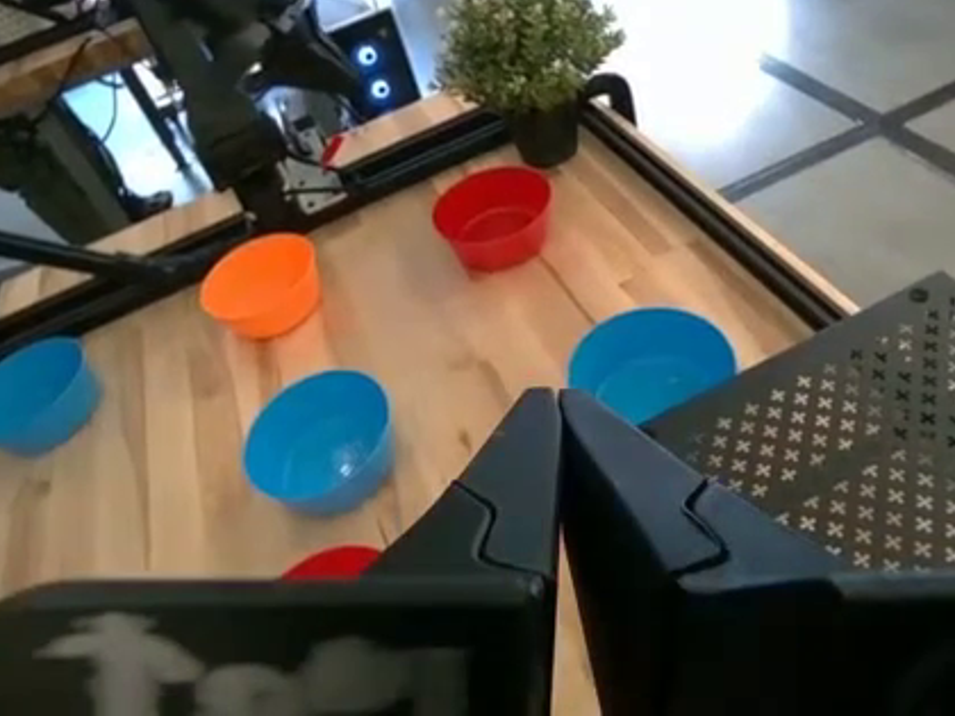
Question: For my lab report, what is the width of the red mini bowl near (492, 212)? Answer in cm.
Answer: 11 cm

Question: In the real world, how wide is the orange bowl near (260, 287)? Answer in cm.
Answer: 12 cm

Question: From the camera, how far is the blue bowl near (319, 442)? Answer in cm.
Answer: 60 cm

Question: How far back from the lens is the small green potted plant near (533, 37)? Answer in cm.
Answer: 67 cm

